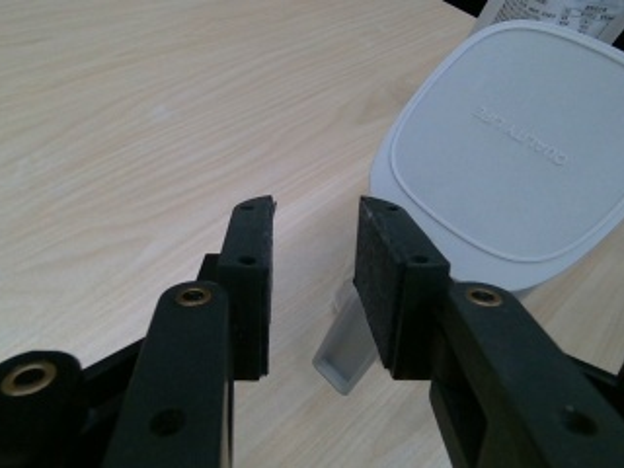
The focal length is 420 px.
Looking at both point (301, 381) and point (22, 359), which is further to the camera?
point (301, 381)

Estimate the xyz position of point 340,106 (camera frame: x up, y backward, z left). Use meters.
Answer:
(0.112, -0.372, -0.024)

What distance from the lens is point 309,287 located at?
25.3 cm

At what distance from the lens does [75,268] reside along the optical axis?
233 mm

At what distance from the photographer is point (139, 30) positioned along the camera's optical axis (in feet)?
1.30

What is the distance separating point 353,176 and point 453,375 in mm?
252

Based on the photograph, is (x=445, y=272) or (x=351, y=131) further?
(x=351, y=131)

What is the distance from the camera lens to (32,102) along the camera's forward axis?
1.013 feet

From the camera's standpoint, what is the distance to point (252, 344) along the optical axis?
0.08 meters

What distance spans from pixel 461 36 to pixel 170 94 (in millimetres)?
347

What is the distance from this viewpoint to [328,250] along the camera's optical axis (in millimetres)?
273

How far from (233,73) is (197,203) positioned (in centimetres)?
15.9

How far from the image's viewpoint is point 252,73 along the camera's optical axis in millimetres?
381

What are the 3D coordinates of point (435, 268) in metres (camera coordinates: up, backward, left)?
(-0.006, -0.080, -0.023)

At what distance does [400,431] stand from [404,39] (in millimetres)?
408

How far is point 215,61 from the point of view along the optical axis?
1.255 feet

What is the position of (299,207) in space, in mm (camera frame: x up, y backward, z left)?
(18, -290, 9)

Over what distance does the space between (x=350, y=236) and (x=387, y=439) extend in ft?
0.41

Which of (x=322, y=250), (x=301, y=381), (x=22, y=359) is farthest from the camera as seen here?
(x=322, y=250)

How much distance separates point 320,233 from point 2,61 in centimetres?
30.1

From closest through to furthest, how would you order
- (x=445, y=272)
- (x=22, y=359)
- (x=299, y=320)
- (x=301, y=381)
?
(x=22, y=359) → (x=445, y=272) → (x=301, y=381) → (x=299, y=320)

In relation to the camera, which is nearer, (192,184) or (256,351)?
(256,351)

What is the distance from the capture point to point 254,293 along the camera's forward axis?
3.21 inches
